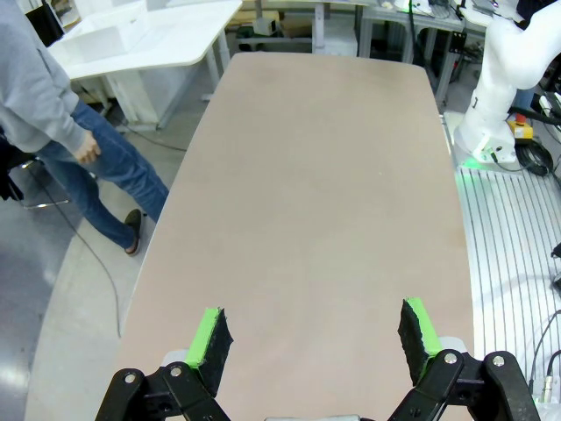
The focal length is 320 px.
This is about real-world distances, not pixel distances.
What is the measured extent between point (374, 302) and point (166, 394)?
45.5 cm

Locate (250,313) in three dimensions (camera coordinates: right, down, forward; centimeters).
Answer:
(-5.1, 15.6, 49.5)

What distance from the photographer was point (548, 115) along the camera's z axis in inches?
31.84

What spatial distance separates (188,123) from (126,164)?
3.806 ft

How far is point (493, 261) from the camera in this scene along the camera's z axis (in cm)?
65.3

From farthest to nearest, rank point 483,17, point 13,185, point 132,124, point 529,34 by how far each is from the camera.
point 132,124 > point 13,185 > point 483,17 > point 529,34

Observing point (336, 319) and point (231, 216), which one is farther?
point (231, 216)

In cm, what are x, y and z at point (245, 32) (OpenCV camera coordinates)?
(-32.9, -166.2, 255.3)

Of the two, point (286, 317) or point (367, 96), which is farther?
point (367, 96)

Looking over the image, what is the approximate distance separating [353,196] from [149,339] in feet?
1.490

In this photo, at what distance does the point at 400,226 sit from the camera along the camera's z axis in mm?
563

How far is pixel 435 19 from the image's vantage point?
143.9 cm

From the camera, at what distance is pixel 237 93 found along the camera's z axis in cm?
80.7

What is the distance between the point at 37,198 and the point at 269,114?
2068 millimetres

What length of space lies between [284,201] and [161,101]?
1.943m

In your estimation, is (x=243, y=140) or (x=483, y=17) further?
(x=483, y=17)

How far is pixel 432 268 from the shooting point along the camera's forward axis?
51.4 cm

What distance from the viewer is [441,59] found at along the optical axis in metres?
2.003

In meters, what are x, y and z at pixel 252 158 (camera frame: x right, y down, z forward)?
(-0.065, -0.124, 0.674)

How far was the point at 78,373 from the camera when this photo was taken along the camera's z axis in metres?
1.218

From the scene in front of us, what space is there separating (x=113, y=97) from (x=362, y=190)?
8.331ft

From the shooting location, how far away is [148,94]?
6.422 feet

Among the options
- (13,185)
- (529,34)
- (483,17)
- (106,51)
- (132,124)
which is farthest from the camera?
(132,124)
